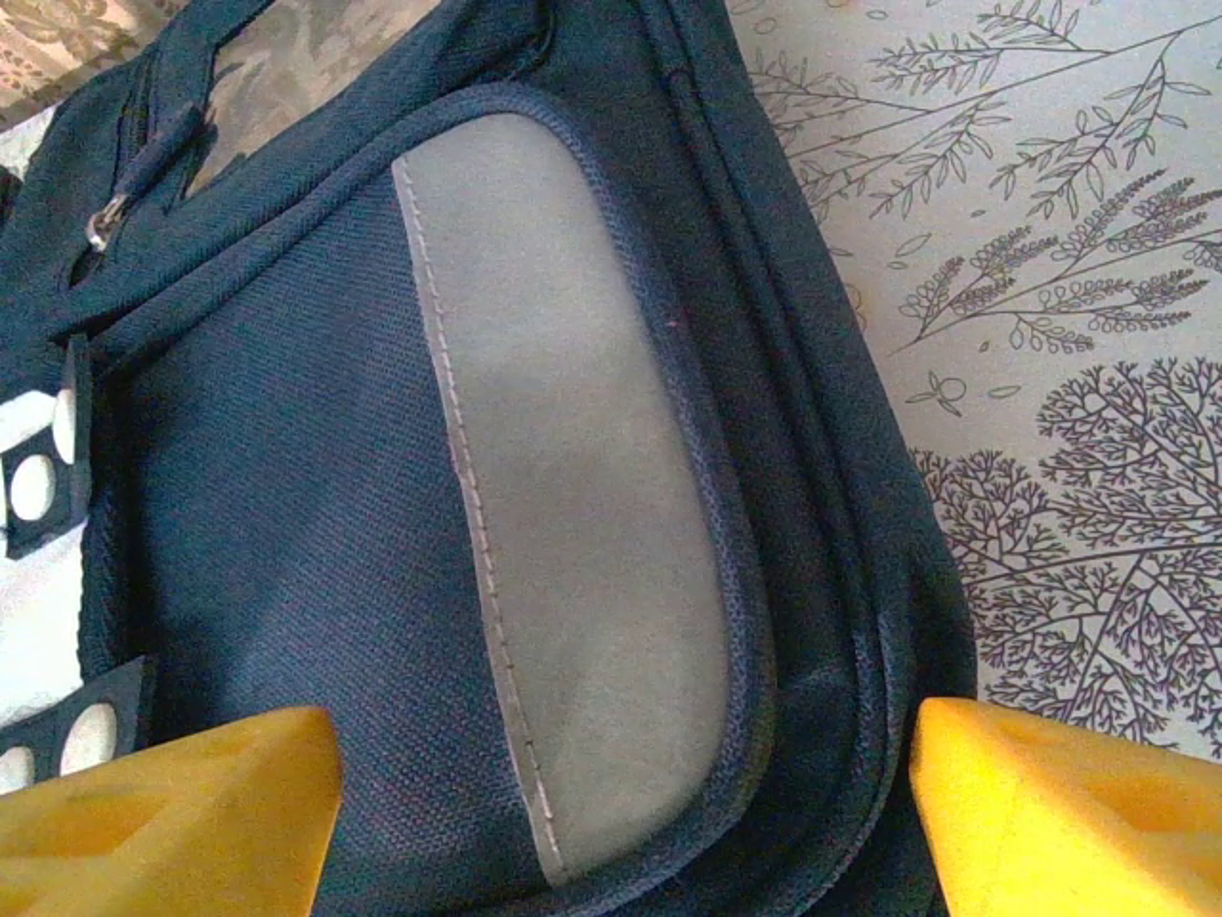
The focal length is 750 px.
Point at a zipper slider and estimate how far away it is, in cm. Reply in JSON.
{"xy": [163, 148], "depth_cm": 18.7}
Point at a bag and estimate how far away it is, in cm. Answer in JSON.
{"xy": [482, 434], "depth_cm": 10.4}
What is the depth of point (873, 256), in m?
0.191
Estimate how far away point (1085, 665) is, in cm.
14.9
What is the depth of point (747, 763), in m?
0.082
